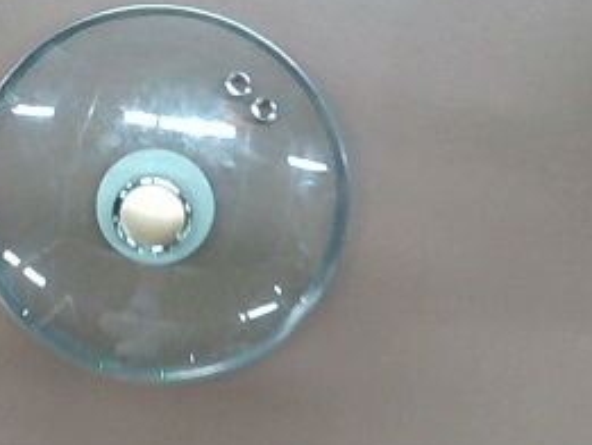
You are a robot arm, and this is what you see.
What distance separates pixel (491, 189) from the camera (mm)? 572 millimeters.
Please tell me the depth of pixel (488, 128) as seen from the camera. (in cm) 56.3 centimeters.
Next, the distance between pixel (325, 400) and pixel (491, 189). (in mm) 173 millimeters.
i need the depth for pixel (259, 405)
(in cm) 58.8 centimeters.
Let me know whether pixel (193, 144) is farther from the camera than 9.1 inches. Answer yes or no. Yes.
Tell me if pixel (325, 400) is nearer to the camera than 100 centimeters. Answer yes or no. Yes.
